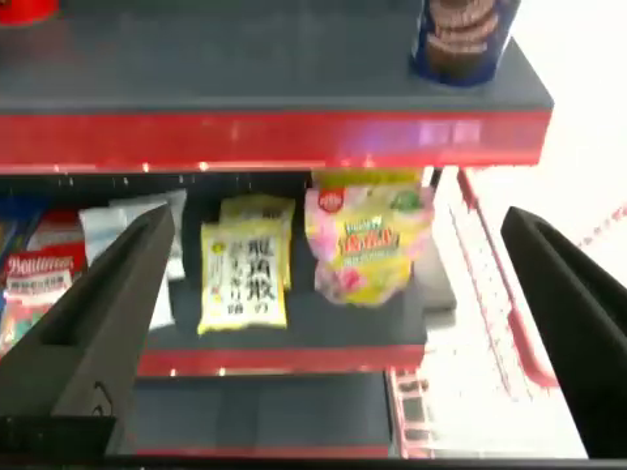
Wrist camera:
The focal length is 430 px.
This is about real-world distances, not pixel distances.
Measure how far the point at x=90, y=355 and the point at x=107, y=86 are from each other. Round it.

28 centimeters.

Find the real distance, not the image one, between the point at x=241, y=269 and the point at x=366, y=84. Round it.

42 centimeters.

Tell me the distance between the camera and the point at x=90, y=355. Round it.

7 centimeters.

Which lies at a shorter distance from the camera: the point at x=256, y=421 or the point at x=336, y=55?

The point at x=336, y=55.

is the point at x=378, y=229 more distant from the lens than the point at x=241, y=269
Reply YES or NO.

NO.

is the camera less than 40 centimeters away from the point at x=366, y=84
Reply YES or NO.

YES.

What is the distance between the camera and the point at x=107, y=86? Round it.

30 centimeters.

